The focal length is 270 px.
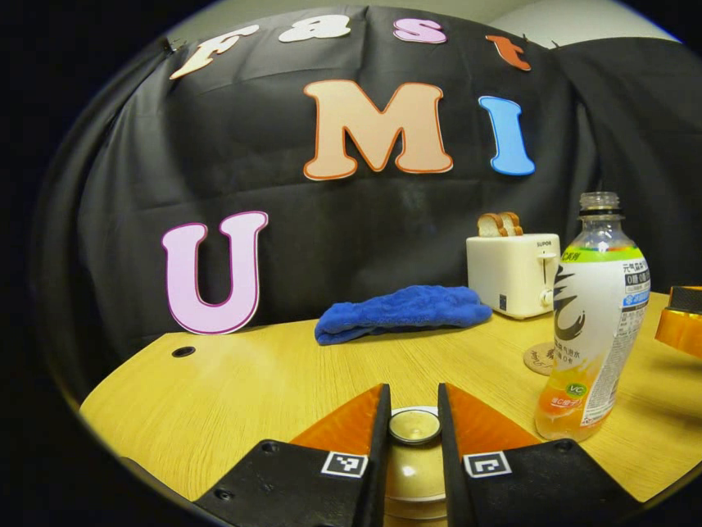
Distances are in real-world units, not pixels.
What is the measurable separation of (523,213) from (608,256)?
592mm

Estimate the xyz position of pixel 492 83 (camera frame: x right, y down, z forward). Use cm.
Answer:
(38.8, -65.6, 54.4)

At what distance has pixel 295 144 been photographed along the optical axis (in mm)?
573

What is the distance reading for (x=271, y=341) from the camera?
0.482 m

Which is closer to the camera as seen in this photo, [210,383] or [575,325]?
[575,325]

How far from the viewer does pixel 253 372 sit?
0.347m

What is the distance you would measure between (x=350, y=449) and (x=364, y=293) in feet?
1.843

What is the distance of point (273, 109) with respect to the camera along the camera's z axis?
0.551 metres

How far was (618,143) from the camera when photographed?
15.73 inches

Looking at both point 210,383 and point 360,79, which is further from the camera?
point 360,79

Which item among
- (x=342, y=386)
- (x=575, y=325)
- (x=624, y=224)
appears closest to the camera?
(x=575, y=325)

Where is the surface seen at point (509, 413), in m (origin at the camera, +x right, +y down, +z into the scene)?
(0.134, 0.158, 0.169)

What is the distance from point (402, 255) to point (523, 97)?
0.690m

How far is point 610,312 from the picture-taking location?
0.275 ft

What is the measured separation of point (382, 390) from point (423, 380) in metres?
0.166

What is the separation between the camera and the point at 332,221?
1.999 ft

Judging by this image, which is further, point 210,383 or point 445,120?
point 445,120

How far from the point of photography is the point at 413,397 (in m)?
0.241

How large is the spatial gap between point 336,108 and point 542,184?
601mm

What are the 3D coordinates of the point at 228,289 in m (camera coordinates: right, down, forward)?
(-0.301, 0.068, 0.585)

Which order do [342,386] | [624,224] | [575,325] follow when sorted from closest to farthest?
1. [575,325]
2. [342,386]
3. [624,224]

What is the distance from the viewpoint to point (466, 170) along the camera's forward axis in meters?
0.593

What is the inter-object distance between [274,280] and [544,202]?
2.404 feet
